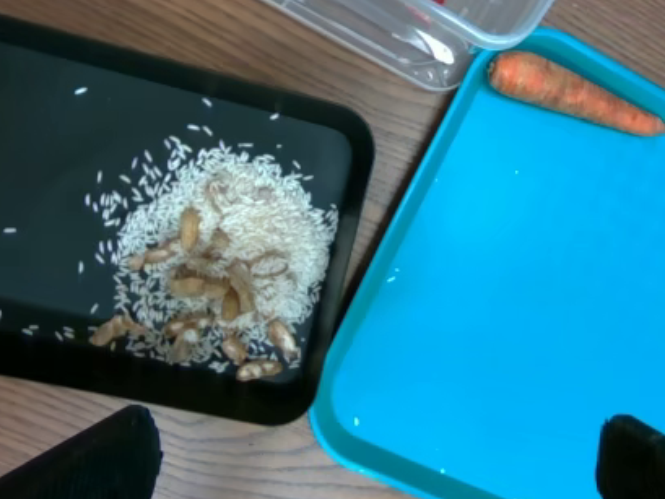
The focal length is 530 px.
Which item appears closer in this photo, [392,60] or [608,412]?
[392,60]

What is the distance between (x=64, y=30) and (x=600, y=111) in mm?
319

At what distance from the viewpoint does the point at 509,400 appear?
0.349 meters

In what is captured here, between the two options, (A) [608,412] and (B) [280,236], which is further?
(A) [608,412]

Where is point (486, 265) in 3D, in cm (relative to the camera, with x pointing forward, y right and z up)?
(33.6, 10.1, -1.1)

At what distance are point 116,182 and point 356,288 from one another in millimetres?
158

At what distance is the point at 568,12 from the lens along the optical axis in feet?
1.037

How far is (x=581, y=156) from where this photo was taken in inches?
12.85

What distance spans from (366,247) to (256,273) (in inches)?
2.77

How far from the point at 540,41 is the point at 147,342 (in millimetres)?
301

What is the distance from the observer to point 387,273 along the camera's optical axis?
0.336m

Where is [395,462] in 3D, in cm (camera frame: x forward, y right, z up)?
(34.9, 4.3, -14.2)

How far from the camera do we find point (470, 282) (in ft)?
1.107

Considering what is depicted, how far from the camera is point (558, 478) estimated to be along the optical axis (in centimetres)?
35.8

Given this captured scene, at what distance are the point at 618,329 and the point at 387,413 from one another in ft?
0.549

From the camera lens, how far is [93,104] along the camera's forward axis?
31.9 cm

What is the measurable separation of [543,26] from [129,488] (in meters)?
0.317

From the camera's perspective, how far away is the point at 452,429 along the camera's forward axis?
0.351m

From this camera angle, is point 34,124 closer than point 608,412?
Yes

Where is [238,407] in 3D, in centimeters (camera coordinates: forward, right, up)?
(33.0, -5.7, -9.7)

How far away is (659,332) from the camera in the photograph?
344 mm
